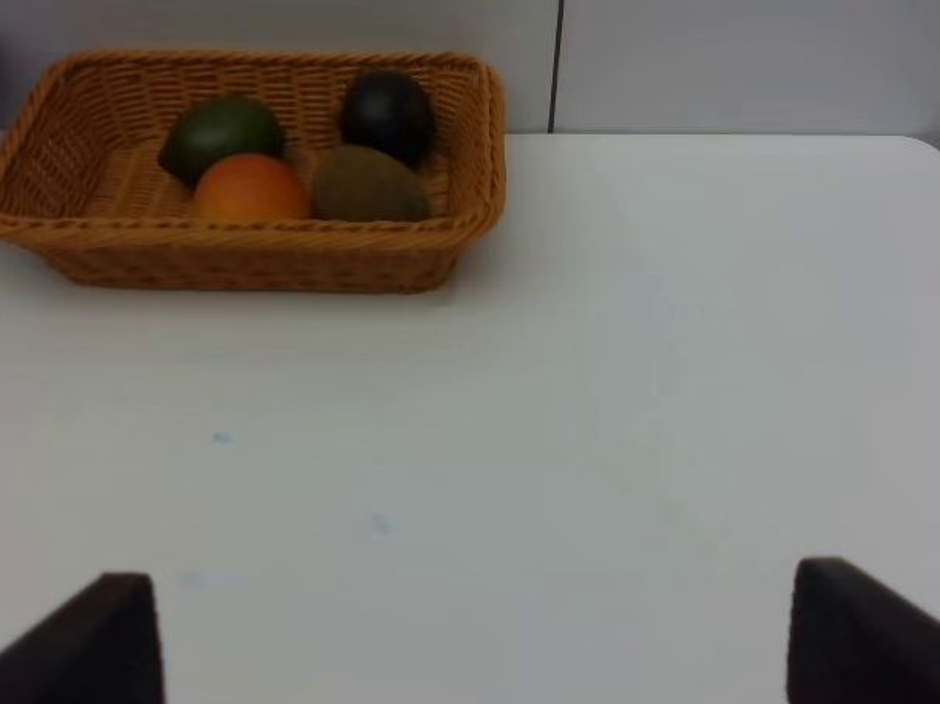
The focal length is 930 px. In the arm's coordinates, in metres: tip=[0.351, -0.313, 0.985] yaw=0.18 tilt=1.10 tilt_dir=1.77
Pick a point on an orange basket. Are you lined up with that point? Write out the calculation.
Orange basket: at (247, 255)
Going straight down, the gripper lands: below the picture
Error right in the picture: about -0.108 m
Error up in the picture: about 0.294 m
Picture right, in the arm's axes = (cos(yaw), sin(yaw)) = (cos(0.18), sin(0.18)) = (0.984, 0.179)
Picture up, in the arm's axes = (-sin(yaw), cos(yaw)) = (-0.179, 0.984)
Move = error right * picture right + error up * picture up = -0.108 * (0.984, 0.179) + 0.294 * (-0.179, 0.984) = (-0.159, 0.270) m
Goal = tip + move = (0.351, -0.313) + (-0.159, 0.270) = (0.192, -0.043) m
Distance to move = sqrt((-0.159)^2 + 0.270^2) = 0.313 m
Lined up (within 0.02 m)? 0.313 >= 0.02, so no
